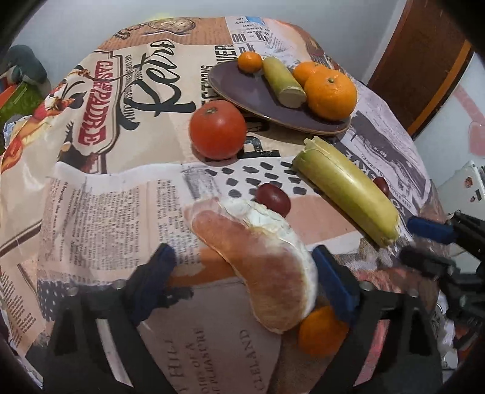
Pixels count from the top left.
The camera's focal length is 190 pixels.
Q: If you start at the small orange @ column 321, row 333 and move toward the dark plate @ column 242, row 88 in the picture, do you go down or up?
A: up B: down
A: A
Q: which way does the peeled pomelo wedge move in the image to get to the small orange @ column 321, row 333, up or down?
A: down B: up
A: A
Q: To reach the newspaper-print cloth @ column 121, row 194, does the peeled pomelo wedge need to go left or right, judging by the image?
A: right B: left
A: B
Q: In the photo, does the small orange @ column 321, row 333 lie right or left of the dark plate @ column 242, row 88?
A: right B: left
A: A
Q: The tomato @ column 217, row 129 is fixed in place; which horizontal direction should the newspaper-print cloth @ column 121, row 194 be shifted to reach it?
A: right B: left
A: A
Q: In the image, is the tomato @ column 217, row 129 down or up with respect to the small orange @ column 321, row 333?
A: down B: up
A: B
